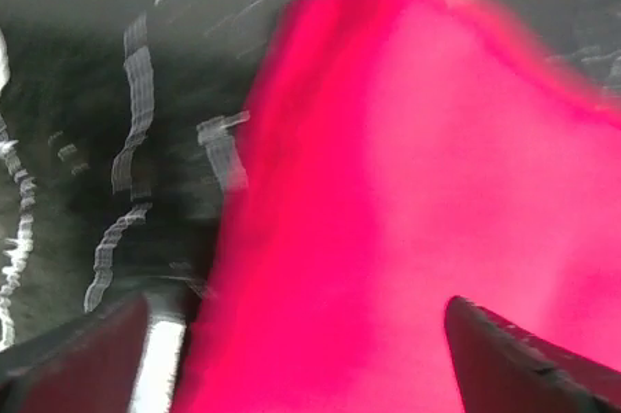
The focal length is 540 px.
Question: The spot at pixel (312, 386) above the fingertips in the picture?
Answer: no

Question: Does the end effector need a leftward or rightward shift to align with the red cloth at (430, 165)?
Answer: right

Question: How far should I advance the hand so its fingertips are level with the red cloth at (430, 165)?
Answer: 6.3 cm

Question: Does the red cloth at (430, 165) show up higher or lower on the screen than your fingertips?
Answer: higher

